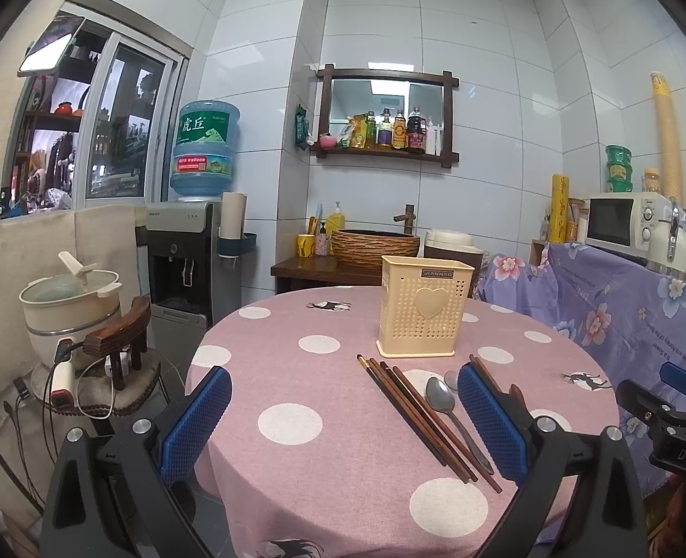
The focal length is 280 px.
(1) what is distance of the spot at pixel [388, 234] to the camera
Answer in meters.
Solution: The camera is 1.353 m from the spot at pixel [388, 234].
(2) What's the range from the camera to the spot at pixel [457, 182], in meters?
Solution: Its depth is about 1.337 m.
(3) How far from the spot at pixel [188, 139] is the spot at pixel [457, 182], in meters?
Solution: About 1.279 m apart.
(4) Compare the depth of the spot at pixel [211, 91] and the spot at pixel [472, 431]; which is closer to the camera?
Solution: the spot at pixel [472, 431]
(5) Is the gap between the camera and the spot at pixel [219, 295] smaller than 2 m? True or false?
Solution: True.
(6) Is the distance from the camera to the spot at pixel [188, 139] greater than the distance to the spot at pixel [458, 310]? True or false?
Solution: True.
(7) Measure the spot at pixel [458, 310] to the spot at pixel [219, 295], straight line. Answer in meters.
Solution: They're about 0.888 m apart.
